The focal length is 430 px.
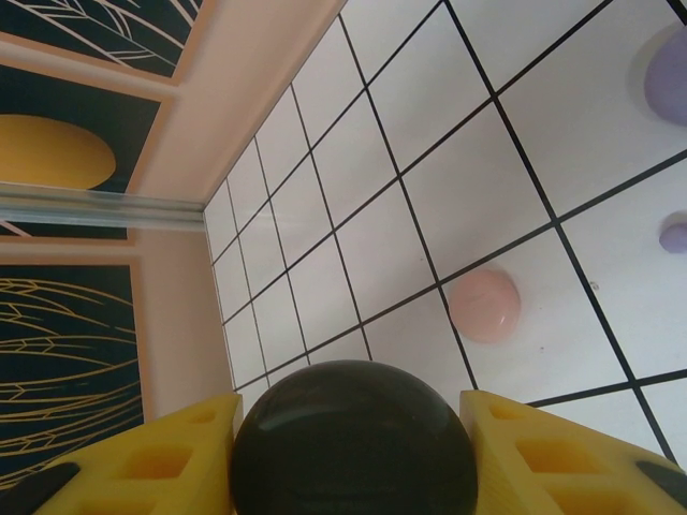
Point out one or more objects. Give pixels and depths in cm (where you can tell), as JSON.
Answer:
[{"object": "lilac disc", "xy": [671, 60]}, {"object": "pink disc", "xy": [482, 304], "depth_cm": 28.1}]

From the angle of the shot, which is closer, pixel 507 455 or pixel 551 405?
pixel 507 455

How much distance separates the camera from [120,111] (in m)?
0.524

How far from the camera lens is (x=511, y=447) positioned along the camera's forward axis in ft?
0.218

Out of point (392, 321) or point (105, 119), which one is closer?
point (392, 321)

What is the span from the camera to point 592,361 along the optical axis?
244 millimetres

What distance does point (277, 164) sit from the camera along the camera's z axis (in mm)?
525

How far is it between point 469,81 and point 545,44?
0.057 meters

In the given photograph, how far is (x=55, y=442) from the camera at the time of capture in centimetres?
52.8

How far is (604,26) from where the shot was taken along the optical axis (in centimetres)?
24.0

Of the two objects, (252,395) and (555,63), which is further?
(252,395)

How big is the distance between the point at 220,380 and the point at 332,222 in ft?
1.190

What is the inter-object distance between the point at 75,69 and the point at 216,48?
0.151m

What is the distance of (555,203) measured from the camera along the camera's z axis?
26.1cm

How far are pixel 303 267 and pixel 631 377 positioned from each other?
1.071 feet

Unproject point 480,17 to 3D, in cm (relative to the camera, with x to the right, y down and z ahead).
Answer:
(9.9, -17.6, 30.3)

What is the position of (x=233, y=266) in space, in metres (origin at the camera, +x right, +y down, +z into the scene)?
(-0.160, 0.007, 0.620)

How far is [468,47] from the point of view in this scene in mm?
312
